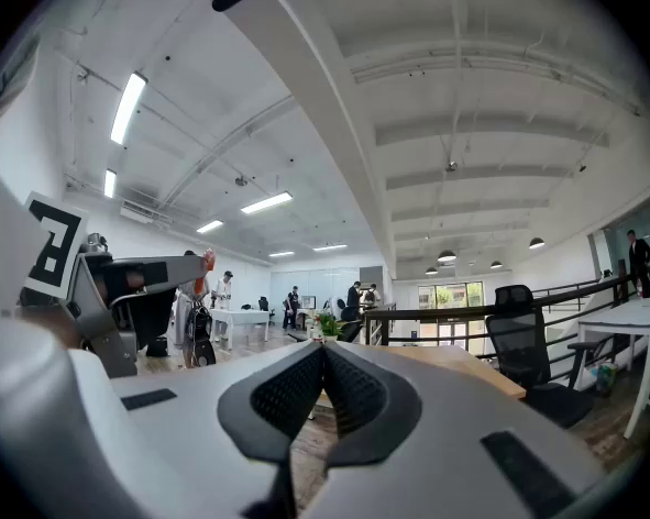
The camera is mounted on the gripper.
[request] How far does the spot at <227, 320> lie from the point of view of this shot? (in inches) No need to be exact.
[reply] That's 117 in.
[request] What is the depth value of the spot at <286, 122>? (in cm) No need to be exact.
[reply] The camera is 213 cm from the spot at <286, 122>.
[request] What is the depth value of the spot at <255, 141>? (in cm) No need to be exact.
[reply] Approximately 241 cm.
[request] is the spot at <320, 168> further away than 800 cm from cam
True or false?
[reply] false
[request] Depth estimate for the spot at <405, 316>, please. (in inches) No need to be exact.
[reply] 49 in from the camera.
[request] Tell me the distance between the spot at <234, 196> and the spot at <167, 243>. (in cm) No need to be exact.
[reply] 299 cm
